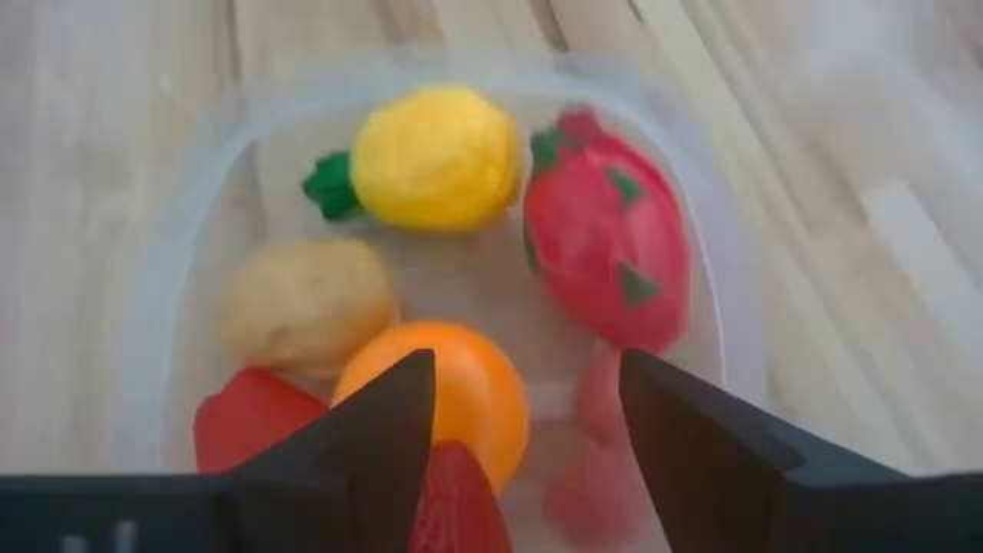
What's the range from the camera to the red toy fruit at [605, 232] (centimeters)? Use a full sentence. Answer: From the lens, the red toy fruit at [605, 232] is about 14.0 centimeters away.
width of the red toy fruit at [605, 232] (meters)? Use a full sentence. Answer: Width-wise, the red toy fruit at [605, 232] comes in at 0.047 meters.
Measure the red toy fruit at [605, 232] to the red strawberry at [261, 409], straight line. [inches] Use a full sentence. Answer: The Euclidean distance from the red toy fruit at [605, 232] to the red strawberry at [261, 409] measures 4.2 inches.
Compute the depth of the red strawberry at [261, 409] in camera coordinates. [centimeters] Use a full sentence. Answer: The red strawberry at [261, 409] lies at roughly 13.8 centimeters from the camera.
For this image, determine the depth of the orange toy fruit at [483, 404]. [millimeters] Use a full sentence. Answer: Looking through the camera, the orange toy fruit at [483, 404] is about 121 millimeters away.
